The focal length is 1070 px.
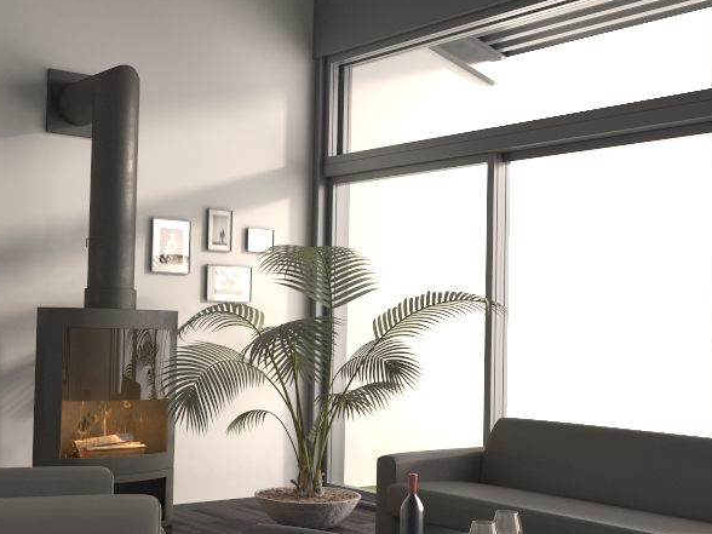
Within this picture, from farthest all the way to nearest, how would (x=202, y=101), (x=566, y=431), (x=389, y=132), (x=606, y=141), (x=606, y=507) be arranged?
(x=389, y=132), (x=202, y=101), (x=606, y=141), (x=566, y=431), (x=606, y=507)

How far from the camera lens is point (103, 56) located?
21.7 ft

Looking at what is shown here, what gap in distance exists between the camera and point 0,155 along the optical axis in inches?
242

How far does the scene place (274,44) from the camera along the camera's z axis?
7461 millimetres

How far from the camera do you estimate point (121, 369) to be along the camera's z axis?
19.1ft

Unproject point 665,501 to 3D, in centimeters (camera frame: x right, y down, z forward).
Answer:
(135, 103, 476)

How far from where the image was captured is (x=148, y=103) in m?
6.80

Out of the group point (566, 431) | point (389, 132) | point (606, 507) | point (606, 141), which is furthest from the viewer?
point (389, 132)

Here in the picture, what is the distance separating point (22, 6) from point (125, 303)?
1910 mm

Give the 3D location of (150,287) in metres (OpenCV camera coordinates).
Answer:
(-1.31, 0.13, 6.77)

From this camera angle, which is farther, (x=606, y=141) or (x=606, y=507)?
(x=606, y=141)

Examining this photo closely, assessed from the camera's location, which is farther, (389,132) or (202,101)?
(389,132)

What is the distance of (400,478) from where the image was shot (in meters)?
5.25

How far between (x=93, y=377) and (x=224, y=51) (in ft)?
8.43

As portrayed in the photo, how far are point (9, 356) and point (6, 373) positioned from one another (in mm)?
99

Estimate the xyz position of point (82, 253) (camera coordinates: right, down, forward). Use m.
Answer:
(-1.67, -0.08, 6.47)

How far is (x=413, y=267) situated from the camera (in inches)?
325

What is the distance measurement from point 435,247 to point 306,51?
6.07 feet

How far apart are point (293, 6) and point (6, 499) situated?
4.81m

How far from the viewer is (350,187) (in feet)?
25.8

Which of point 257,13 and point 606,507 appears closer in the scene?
point 606,507

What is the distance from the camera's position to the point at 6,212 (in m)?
6.17

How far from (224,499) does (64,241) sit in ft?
6.68
